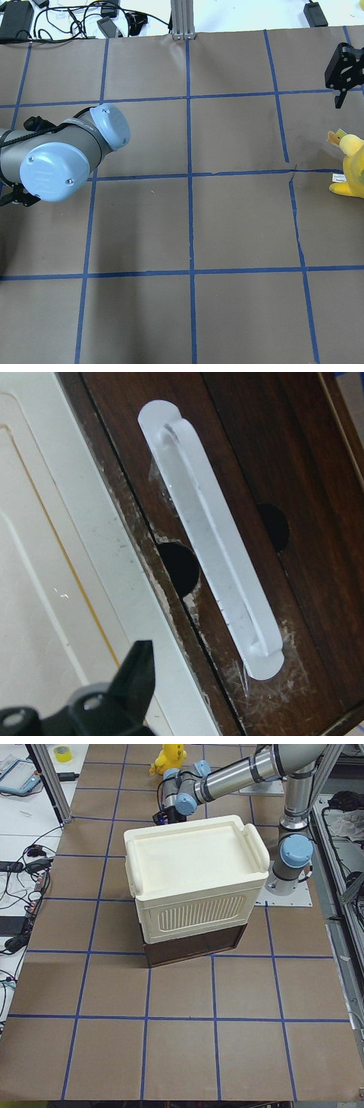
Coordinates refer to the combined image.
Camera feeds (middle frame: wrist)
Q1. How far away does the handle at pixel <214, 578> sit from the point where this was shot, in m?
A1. 0.242 m

